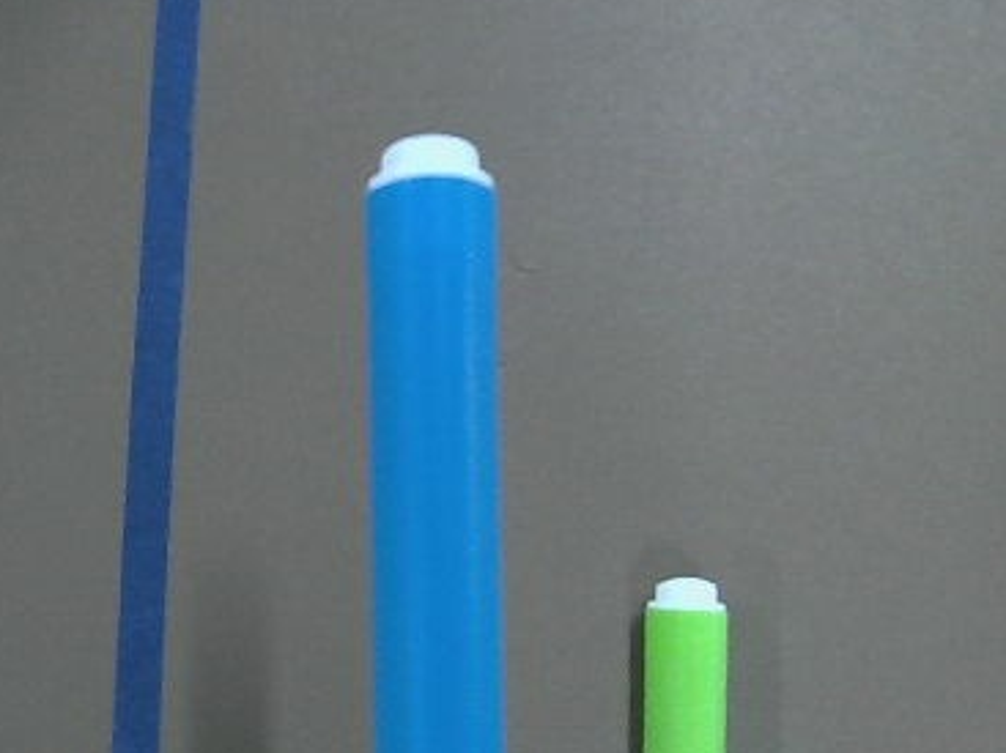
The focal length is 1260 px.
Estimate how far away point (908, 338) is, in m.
0.263
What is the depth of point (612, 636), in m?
0.260
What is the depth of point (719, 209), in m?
0.271
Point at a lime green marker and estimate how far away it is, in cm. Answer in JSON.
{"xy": [689, 617], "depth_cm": 24.6}
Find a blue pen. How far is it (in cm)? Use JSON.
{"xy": [431, 198], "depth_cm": 13.8}
